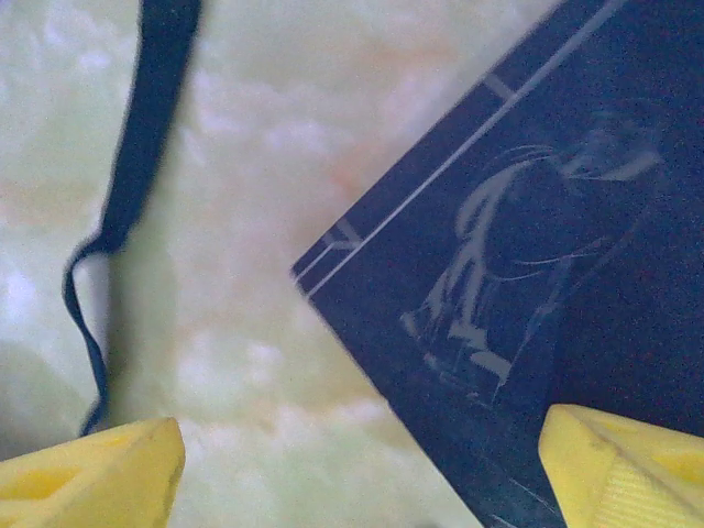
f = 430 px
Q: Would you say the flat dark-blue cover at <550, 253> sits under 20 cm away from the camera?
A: yes
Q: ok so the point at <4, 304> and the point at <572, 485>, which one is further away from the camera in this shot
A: the point at <4, 304>
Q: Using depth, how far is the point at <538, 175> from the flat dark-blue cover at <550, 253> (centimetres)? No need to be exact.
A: 2 cm
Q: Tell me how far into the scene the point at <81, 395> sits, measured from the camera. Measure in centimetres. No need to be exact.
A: 16 cm
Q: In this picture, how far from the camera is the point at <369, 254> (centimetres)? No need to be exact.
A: 11 cm
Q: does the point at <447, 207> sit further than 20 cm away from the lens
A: no
